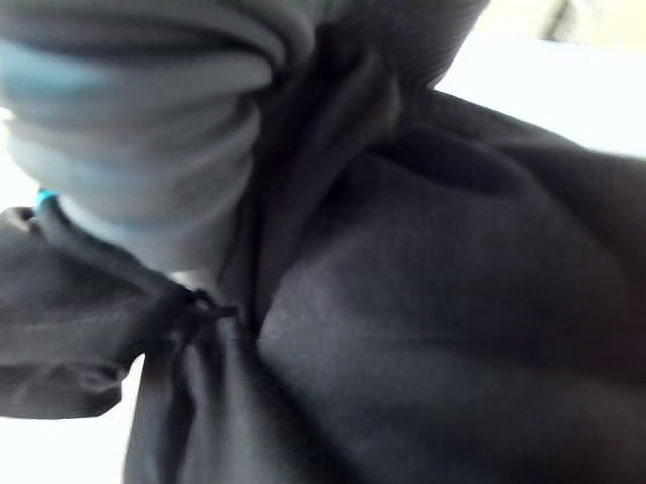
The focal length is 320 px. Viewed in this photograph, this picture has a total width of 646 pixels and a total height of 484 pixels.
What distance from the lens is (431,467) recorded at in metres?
0.070

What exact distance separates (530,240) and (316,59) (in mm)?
68

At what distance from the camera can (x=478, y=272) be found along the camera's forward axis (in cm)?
7.1

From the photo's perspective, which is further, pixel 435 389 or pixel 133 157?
pixel 435 389

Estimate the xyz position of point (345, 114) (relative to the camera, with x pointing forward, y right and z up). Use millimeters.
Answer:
(80, 10, 36)

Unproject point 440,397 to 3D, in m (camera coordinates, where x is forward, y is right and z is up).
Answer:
(0.082, 0.034, -0.036)

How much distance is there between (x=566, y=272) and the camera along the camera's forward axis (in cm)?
7.0

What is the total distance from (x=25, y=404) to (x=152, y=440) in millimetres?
85

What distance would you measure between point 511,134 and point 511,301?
46 mm

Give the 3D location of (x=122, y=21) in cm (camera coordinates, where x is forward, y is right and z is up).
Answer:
(6.1, -3.5, 4.5)

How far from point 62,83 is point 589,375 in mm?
135

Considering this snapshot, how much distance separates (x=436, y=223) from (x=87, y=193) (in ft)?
0.253

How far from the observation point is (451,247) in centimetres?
7.2

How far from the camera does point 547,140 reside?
7.5 centimetres

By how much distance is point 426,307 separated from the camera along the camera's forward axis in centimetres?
7.1

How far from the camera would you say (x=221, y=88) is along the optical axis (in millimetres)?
60

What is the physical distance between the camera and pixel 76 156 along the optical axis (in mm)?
62

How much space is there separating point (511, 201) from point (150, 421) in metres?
0.106

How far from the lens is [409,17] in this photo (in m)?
0.083
